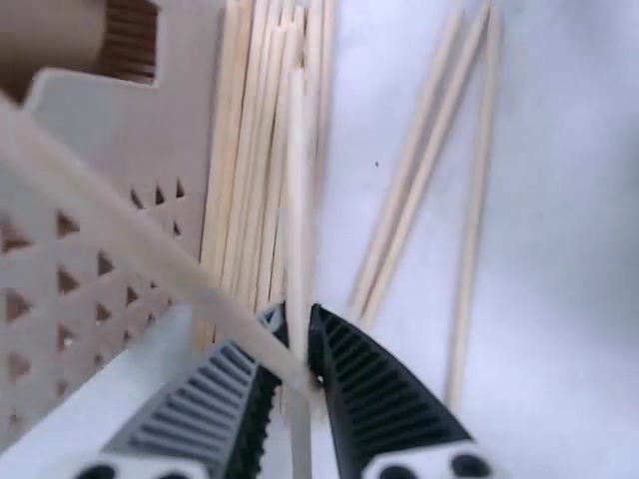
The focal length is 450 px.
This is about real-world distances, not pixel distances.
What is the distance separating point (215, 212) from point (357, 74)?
8.4 centimetres

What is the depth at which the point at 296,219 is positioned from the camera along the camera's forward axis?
0.121 metres

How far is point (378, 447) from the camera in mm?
86

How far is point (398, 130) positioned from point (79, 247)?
12.6cm

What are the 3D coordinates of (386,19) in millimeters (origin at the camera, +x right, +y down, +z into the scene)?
(29, -82, 174)

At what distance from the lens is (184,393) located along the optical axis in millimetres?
96

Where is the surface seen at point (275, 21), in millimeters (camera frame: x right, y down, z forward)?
(-14, -84, 180)

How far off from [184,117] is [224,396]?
0.108 metres

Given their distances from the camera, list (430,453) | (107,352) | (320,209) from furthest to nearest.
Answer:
(320,209)
(107,352)
(430,453)

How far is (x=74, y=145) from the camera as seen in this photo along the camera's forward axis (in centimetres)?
11.0

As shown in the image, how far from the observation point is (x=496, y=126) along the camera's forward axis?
7.07 inches

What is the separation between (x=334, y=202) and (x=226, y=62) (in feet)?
0.238

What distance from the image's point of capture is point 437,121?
0.181m

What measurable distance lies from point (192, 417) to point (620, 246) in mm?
178

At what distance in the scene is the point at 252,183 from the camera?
0.197 m

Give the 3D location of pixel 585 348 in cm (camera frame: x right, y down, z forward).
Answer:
(11.8, 4.9, 19.5)

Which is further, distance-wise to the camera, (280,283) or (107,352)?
(280,283)

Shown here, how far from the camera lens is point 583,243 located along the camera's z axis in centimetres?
18.5

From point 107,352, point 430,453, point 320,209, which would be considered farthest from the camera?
point 320,209

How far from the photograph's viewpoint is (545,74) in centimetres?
17.2

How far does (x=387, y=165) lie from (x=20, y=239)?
134mm

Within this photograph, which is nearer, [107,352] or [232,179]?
[107,352]

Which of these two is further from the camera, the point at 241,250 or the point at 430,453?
the point at 241,250
